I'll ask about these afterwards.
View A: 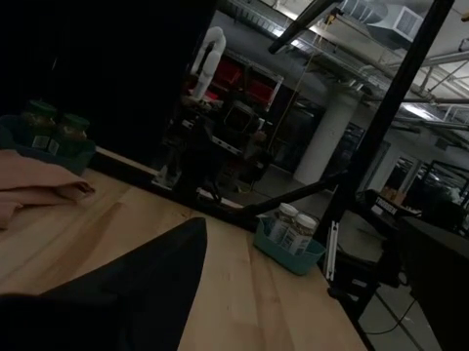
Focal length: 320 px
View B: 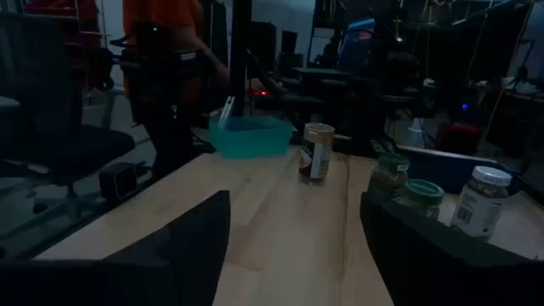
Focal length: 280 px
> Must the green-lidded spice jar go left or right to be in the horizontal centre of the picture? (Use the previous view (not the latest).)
right
